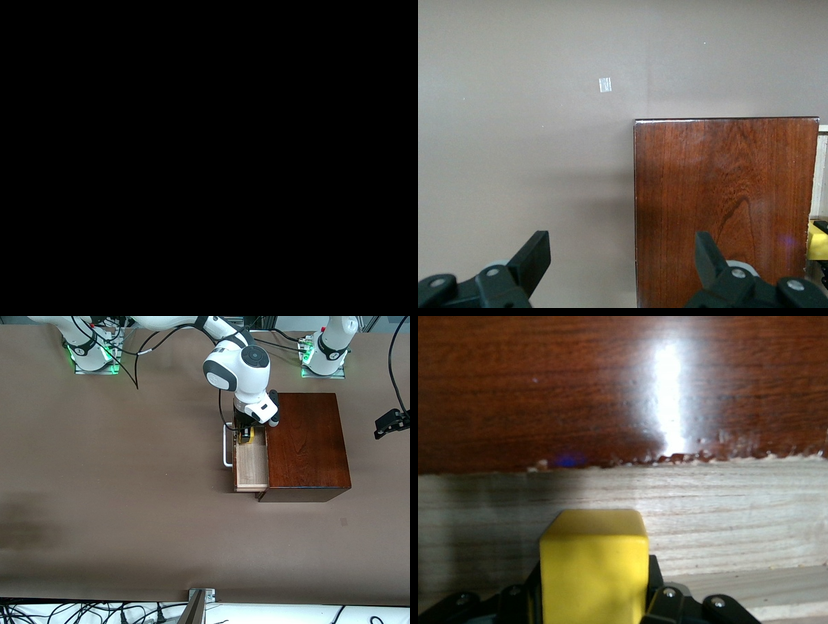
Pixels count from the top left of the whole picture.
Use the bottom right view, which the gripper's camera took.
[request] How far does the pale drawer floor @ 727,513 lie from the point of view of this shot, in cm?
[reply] 18.1 cm.
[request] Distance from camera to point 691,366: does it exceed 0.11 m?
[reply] No.
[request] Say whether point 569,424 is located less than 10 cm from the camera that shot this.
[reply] Yes.
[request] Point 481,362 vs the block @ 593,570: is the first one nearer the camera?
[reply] Yes.
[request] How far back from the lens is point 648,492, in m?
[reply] 0.171 m.
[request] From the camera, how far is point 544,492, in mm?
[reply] 162 mm.
